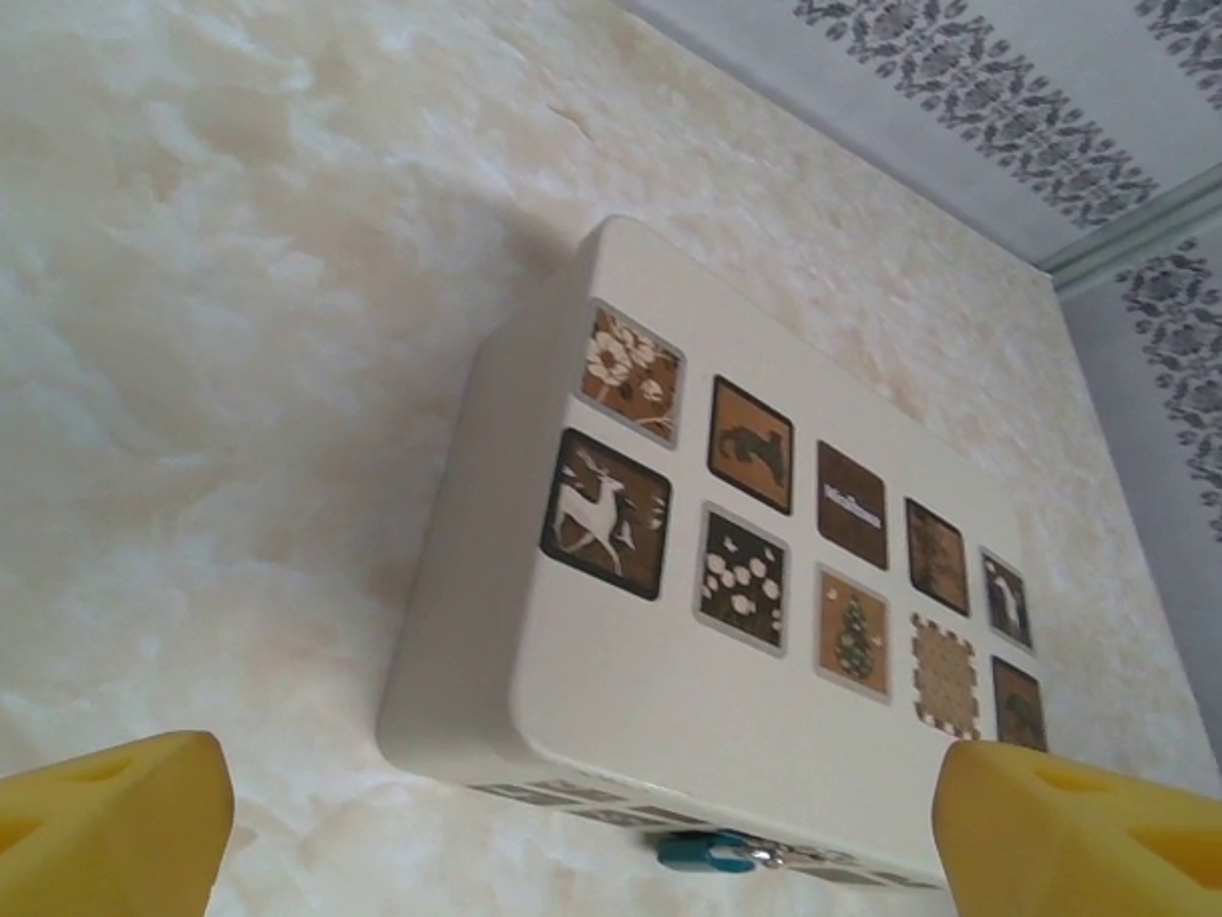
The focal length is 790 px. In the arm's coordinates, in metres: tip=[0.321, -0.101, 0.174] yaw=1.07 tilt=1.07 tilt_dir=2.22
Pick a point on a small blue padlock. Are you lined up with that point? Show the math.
Small blue padlock: pixel (706, 853)
Spot straight below the gripper: (218, 834)
Gap right in the picture ≈ 0.148 m
Gap up in the picture ≈ 0.000 m
Picture right, in the arm's axes = (cos(yaw), sin(yaw)) = (cos(1.07), sin(1.07)) = (0.480, 0.877)
Picture up, in the arm's axes = (-sin(yaw), cos(yaw)) = (-0.877, 0.480)
Move = gap right · picture right + gap up · picture up = 0.148 · (0.480, 0.877) + 0.000 · (-0.877, 0.480) = (0.071, 0.130) m
New position = tip + move = (0.321, -0.101) + (0.071, 0.130) = (0.392, 0.029) m
Length of the move = √(0.071² + 0.130²) = 0.148 m
Lined up (within 0.02 m)? 0.148 ≥ 0.02, so no
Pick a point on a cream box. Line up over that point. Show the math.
Cream box: pixel (750, 724)
Spot straight below the gripper: (218, 834)
Gap right in the picture ≈ 0.113 m
Gap up in the picture ≈ 0.030 m
Picture right, in the arm's axes = (cos(yaw), sin(yaw)) = (cos(1.07), sin(1.07)) = (0.480, 0.877)
Picture up, in the arm's axes = (-sin(yaw), cos(yaw)) = (-0.877, 0.480)
Move = gap right · picture right + gap up · picture up = 0.113 · (0.480, 0.877) + 0.030 · (-0.877, 0.480) = (0.028, 0.114) m
New position = tip + move = (0.321, -0.101) + (0.028, 0.114) = (0.349, 0.013) m
Length of the move = √(0.028² + 0.114²) = 0.117 m
Already lined up (within 0.02 m)? 0.117 ≥ 0.02, so no
